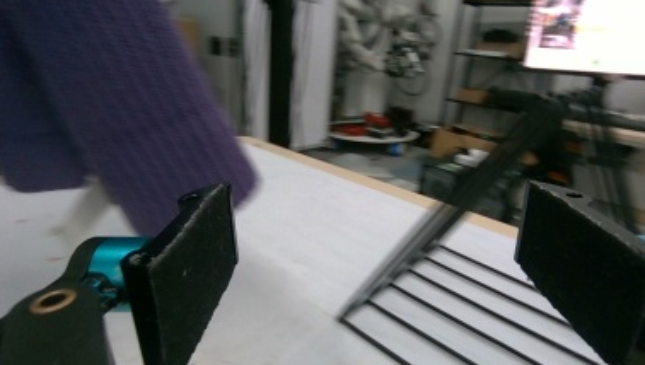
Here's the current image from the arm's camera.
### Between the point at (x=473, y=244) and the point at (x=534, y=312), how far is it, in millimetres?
108 mm

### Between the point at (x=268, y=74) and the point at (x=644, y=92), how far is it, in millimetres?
2147 mm

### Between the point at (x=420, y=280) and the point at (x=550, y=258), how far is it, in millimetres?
248 mm

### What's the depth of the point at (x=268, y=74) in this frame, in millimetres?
1488 mm

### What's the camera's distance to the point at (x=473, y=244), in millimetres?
396 mm

